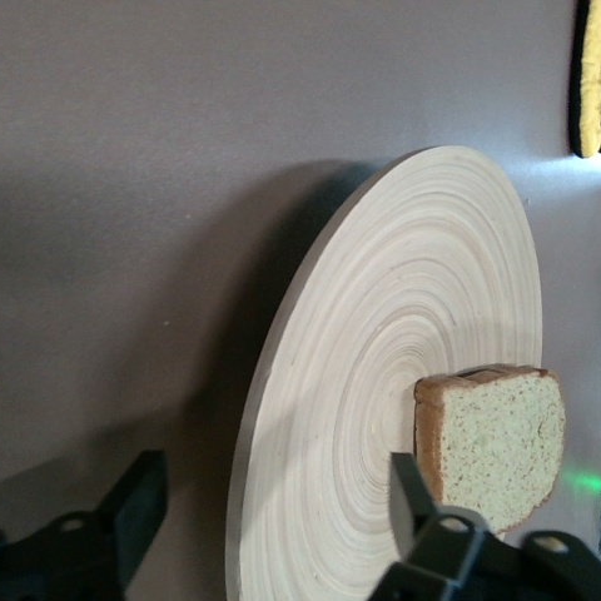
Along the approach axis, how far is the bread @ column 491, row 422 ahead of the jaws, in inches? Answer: 6.0in
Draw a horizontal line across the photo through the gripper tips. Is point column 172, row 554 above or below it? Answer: Below
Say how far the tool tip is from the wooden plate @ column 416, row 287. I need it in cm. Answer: 14.9cm
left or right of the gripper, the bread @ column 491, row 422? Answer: Right
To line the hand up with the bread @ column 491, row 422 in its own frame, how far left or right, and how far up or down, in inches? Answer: 5.2in to the right, 1.1in down
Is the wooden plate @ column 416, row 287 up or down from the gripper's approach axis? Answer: Up
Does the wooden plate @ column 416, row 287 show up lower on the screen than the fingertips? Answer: No
